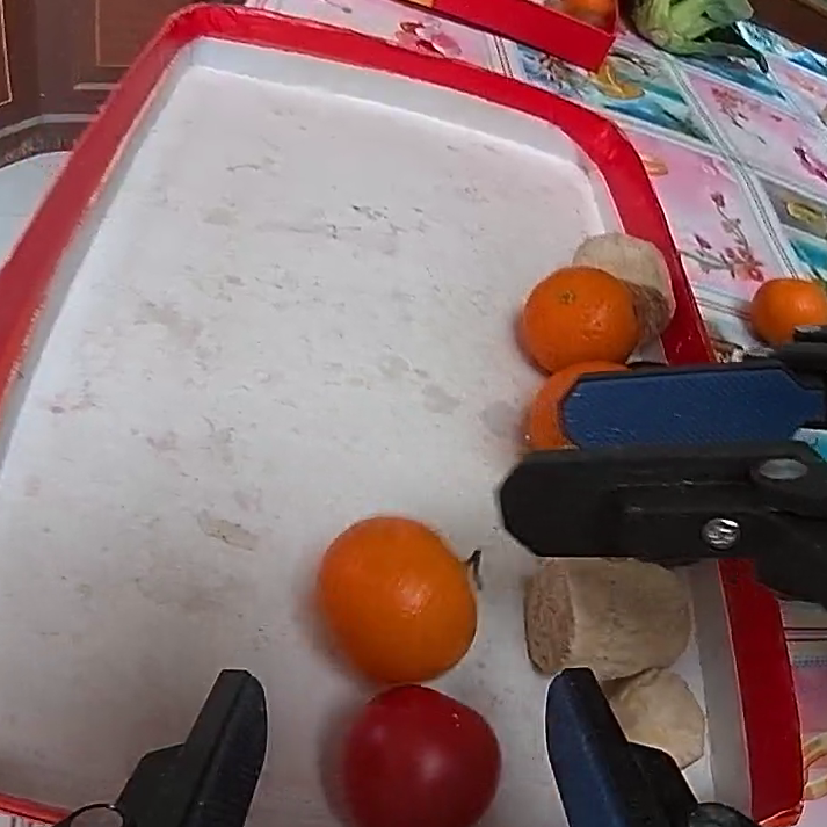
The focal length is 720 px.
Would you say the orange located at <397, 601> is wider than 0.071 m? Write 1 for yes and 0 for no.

0

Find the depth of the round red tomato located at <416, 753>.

About 12.6 cm

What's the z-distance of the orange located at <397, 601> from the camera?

About 14.1 cm

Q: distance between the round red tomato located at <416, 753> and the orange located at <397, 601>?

About 3.1 cm

